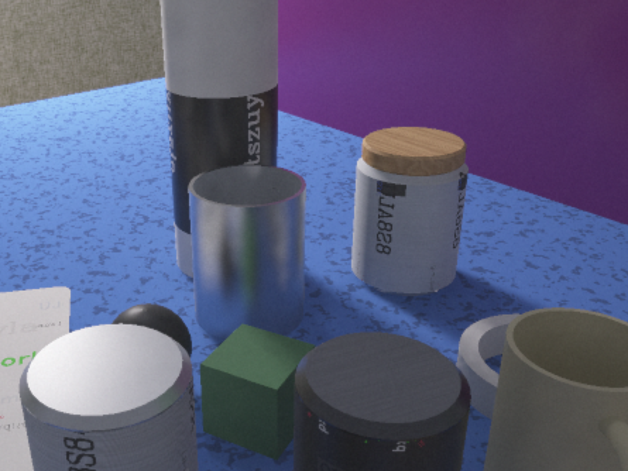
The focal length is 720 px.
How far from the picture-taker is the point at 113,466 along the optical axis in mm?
278

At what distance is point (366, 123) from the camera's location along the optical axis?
93.4cm

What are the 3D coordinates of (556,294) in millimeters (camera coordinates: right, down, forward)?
(185, 45, 596)

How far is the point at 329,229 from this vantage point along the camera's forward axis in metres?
0.69

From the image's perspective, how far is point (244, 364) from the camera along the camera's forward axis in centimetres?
40.9

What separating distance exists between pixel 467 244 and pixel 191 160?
0.27 m

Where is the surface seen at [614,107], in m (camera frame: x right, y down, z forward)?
(0.264, -0.114, 0.695)

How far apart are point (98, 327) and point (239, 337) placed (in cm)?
12.2

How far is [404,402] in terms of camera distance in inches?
10.63

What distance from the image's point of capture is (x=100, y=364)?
301mm

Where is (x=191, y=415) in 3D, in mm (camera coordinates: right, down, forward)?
(-52, 77, 306)

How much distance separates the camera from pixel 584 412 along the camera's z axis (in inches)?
13.31

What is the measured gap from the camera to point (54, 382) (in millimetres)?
288

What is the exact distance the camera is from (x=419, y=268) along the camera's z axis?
56.8cm
